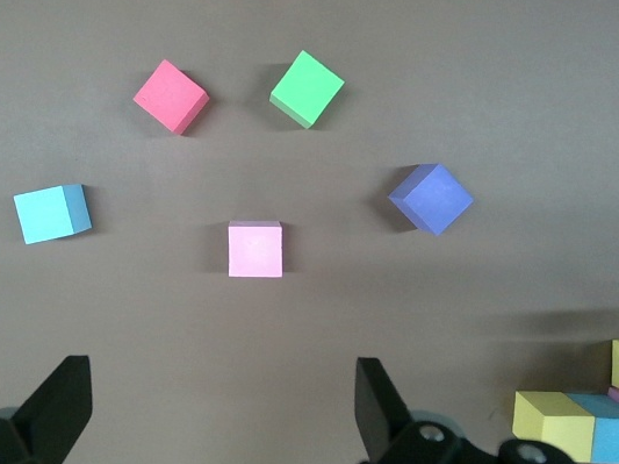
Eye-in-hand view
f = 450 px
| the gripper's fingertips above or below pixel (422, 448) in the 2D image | above |
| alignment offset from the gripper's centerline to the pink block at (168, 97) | 8.4 centimetres left, 16.3 centimetres up |
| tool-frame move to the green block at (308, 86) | 7.4 centimetres right, 17.4 centimetres up, 36.0 centimetres forward |
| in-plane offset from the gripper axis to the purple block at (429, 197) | 21.6 centimetres right, 4.9 centimetres up |
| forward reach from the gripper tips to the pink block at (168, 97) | 36.4 centimetres |
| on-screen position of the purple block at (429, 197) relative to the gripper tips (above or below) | above |
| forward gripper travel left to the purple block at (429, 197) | 36.4 centimetres |
